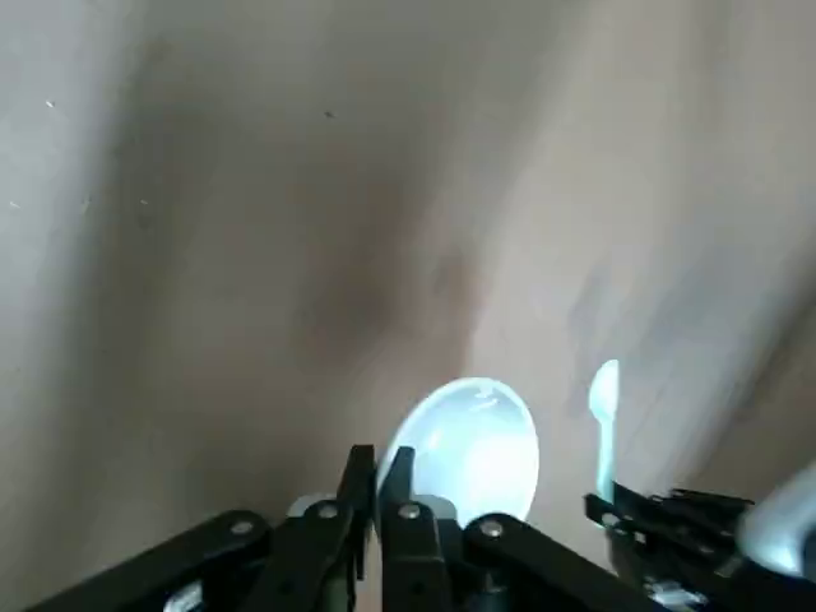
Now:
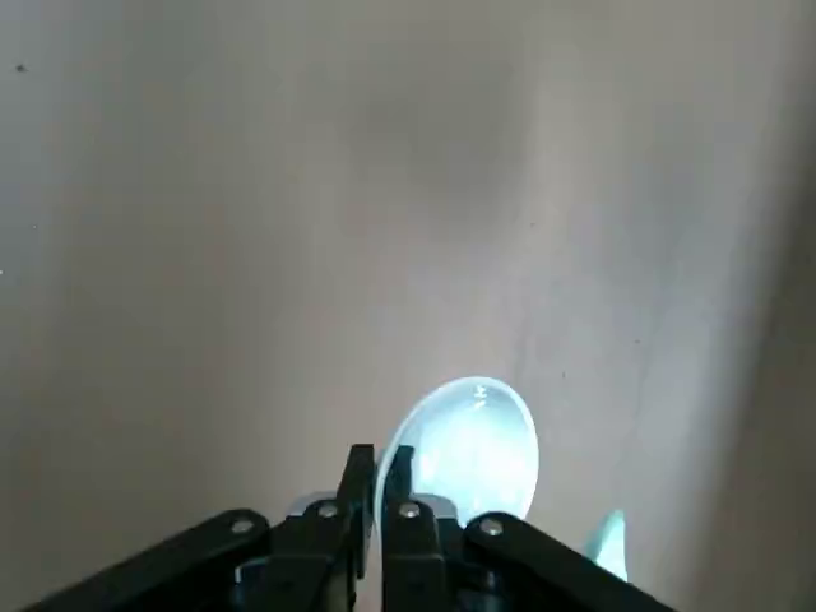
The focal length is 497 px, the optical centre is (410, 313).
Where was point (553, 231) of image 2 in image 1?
[624, 291]
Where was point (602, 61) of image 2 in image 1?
[701, 174]
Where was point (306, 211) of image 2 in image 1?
[468, 243]
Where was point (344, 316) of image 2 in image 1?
[467, 322]
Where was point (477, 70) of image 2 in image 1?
[613, 165]
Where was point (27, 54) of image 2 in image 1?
[335, 104]
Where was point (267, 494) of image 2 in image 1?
[375, 433]
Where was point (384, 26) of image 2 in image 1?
[562, 123]
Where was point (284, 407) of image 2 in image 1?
[407, 376]
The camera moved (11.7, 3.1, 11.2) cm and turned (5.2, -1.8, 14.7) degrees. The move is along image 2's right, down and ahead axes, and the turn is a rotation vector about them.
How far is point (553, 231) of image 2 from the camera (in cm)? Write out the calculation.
In image 1: (624, 291)
Lens distortion: small
Without the rotation = (624, 291) rotated by (-5.2, 1.8, -14.7) degrees = (635, 280)
Shift in x = 635 - 553 = 82 px
Pixels from centre = 635 - 410 = 225 px
Depth = (focal length × move right - pixels from centre × move ahead) / shift = (497 × 11.7 - 225 × 11.2) / 82 = (5814.9 - 2520) / 82 = 3294.9 / 82 = 40.2 cm
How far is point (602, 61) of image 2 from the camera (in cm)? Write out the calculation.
In image 1: (701, 174)
Lens distortion: small
Without the rotation = (701, 174) rotated by (-5.2, 1.8, -14.7) degrees = (675, 149)
Shift in y = 149 - 61 = 88 px
Pixels from centre = 149 - 313 = -164 px
Depth = (focal length × move down - pixels from centre × move ahead) / shift = (497 × 3.1 - (-164) × 11.2) / 88 = (1540.7 - (-1836.8)) / 88 = 3377.5 / 88 = 38.4 cm
